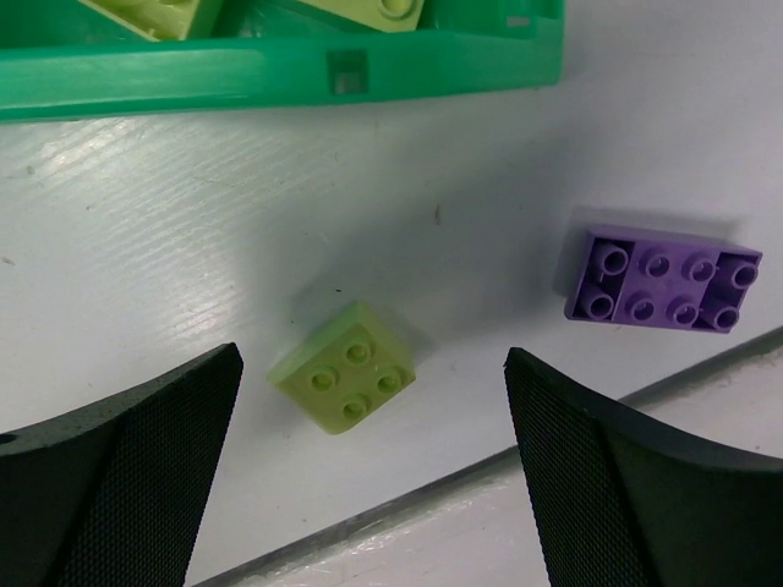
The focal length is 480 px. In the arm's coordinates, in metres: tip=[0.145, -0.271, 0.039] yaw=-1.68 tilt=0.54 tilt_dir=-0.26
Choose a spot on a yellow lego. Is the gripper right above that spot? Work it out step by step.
Yellow lego: at (346, 383)
Where the gripper would land: (369, 332)
Error right in the image ≈ -0.008 m
Error up in the image ≈ -0.019 m
Image right, in the arm's axes = (cos(yaw), sin(yaw)) = (cos(-1.68), sin(-1.68)) = (-0.109, -0.994)
Image up, in the arm's axes = (-sin(yaw), cos(yaw)) = (0.994, -0.109)
Move = error right × image right + error up × image up = -0.008 × (-0.109, -0.994) + (-0.019) × (0.994, -0.109) = (-0.018, 0.010) m
Target = tip + move = (0.145, -0.271) + (-0.018, 0.010) = (0.127, -0.261) m
Distance to move = √((-0.018)² + 0.010²) = 0.021 m
Lined up (within 0.02 m)? 0.021 ≥ 0.02, so no
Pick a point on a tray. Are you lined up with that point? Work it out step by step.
Tray: at (245, 75)
Where the gripper would land: (369, 332)
Error right in the image ≈ -0.021 m
Error up in the image ≈ 0.075 m
Image right, in the arm's axes = (cos(yaw), sin(yaw)) = (cos(-1.68), sin(-1.68)) = (-0.109, -0.994)
Image up, in the arm's axes = (-sin(yaw), cos(yaw)) = (0.994, -0.109)
Move = error right × image right + error up × image up = -0.021 × (-0.109, -0.994) + 0.075 × (0.994, -0.109) = (0.077, 0.013) m
Target = tip + move = (0.145, -0.271) + (0.077, 0.013) = (0.222, -0.258) m
Distance to move = √(0.077² + 0.013²) = 0.078 m
Lined up (within 0.02 m)? 0.078 ≥ 0.02, so no
